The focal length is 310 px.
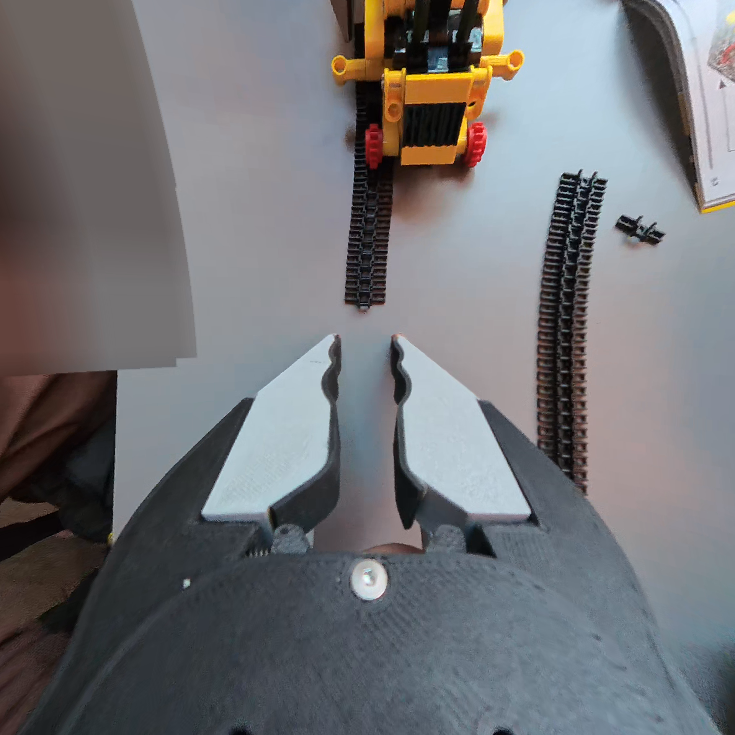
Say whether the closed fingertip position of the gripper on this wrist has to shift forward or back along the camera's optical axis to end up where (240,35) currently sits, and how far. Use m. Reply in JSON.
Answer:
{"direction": "forward", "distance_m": 0.024}

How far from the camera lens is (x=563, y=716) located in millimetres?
38

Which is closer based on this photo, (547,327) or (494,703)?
(494,703)

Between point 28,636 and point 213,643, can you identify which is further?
point 28,636

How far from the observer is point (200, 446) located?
78 millimetres

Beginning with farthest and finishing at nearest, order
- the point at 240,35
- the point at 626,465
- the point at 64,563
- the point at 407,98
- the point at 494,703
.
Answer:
the point at 64,563 → the point at 240,35 → the point at 626,465 → the point at 407,98 → the point at 494,703

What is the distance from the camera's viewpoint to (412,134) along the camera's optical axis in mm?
134

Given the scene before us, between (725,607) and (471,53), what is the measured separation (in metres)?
0.25

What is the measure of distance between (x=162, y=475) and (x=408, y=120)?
0.21 metres

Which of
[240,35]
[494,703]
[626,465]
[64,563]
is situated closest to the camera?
[494,703]

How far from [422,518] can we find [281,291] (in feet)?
0.44

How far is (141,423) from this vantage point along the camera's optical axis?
0.548 feet

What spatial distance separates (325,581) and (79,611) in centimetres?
91.1

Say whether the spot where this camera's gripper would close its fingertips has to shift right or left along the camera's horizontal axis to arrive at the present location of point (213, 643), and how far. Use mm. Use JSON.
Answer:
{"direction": "left", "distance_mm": 21}

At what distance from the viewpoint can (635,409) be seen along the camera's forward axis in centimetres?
14.3

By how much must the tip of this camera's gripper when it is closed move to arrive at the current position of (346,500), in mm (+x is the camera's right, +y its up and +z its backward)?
(-10, -80, -1)

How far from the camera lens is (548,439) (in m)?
0.15

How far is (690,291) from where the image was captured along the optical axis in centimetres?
14.4

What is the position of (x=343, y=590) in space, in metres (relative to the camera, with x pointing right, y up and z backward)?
(-0.004, -0.035, -0.048)

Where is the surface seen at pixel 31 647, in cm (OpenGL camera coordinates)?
(-21.4, -17.8, -19.6)

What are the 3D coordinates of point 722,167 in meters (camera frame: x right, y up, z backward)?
(0.164, 0.092, -0.142)

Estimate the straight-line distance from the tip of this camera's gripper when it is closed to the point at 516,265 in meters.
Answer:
0.08

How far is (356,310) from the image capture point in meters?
0.16

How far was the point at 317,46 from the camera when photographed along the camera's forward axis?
0.17m

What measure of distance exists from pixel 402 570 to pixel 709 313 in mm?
187

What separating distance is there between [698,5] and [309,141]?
0.18 metres

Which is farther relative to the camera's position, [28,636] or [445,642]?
[28,636]
